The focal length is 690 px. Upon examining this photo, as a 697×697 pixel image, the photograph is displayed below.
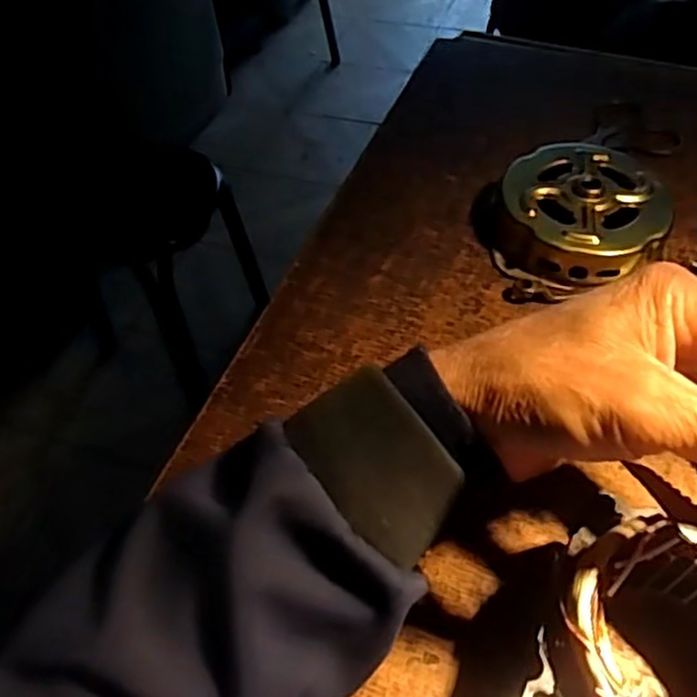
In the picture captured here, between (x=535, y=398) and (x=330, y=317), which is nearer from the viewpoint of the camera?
(x=535, y=398)

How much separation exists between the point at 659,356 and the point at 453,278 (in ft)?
0.754

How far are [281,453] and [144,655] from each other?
8.5 centimetres

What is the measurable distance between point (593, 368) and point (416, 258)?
0.258 meters

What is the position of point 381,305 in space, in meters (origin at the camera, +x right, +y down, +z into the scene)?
(0.021, -0.028, 0.444)

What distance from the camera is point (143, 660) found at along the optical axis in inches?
9.42

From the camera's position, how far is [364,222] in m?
0.491

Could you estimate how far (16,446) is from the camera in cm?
146.3

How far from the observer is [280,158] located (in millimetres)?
1776

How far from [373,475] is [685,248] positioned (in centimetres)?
33.4

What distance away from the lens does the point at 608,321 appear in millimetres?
231

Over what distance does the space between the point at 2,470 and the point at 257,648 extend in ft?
4.621

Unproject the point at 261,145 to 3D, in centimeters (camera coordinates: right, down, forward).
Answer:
(-23.5, -54.4, 185.2)

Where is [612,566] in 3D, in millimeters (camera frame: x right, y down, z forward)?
(100, 83, 262)

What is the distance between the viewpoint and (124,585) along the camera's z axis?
246mm

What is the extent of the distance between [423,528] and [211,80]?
1915 mm

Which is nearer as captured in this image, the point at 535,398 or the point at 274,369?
the point at 535,398

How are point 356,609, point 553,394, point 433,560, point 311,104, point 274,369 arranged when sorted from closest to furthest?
point 553,394, point 356,609, point 433,560, point 274,369, point 311,104

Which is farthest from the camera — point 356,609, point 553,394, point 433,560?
point 433,560

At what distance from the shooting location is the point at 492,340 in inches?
9.59

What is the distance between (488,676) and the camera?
1.002ft

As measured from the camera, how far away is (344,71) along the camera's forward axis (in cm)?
222.6

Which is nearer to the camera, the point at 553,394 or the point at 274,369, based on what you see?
the point at 553,394
